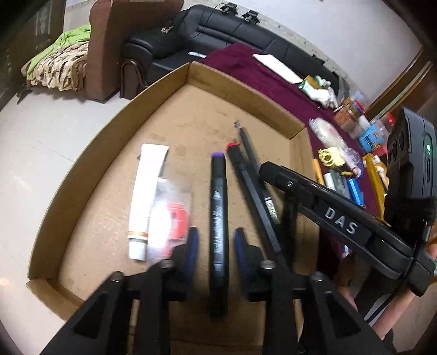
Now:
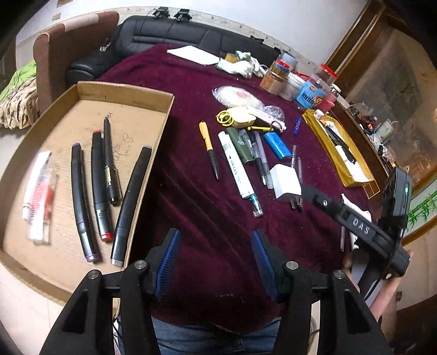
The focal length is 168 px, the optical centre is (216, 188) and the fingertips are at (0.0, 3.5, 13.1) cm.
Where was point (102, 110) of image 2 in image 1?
[226, 110]
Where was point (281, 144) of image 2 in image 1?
[358, 192]
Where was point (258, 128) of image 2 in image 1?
[346, 173]
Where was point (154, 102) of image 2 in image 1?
[283, 125]
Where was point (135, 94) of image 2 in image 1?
[267, 108]
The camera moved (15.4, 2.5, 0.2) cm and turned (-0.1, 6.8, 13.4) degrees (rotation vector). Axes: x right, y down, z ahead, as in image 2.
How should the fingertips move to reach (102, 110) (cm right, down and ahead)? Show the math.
Same point in image 1: (226, 110)
Lens distortion: too large to triangulate
Depth ≈ 21.3 cm
Right of the camera ≈ -19.2 cm
Down from the camera ≈ -13.2 cm
From the fingertips = (right, down, depth) − fingertips = (-19.2, -13.2, 21.3) − (0.0, 3.5, 13.1) = (-19.2, -16.7, 8.2) cm
Between the fingers? no
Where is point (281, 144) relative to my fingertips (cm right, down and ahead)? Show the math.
Same point in image 1: (358, 192)
Lens distortion: too large to triangulate
Depth ≈ 32.1 cm
Right of the camera ≈ 13.4 cm
Down from the camera ≈ -9.0 cm
From the fingertips = (right, down, depth) − fingertips = (13.4, -9.0, 32.1) − (0.0, 3.5, 13.1) = (13.4, -12.5, 19.0) cm
Between the fingers? no
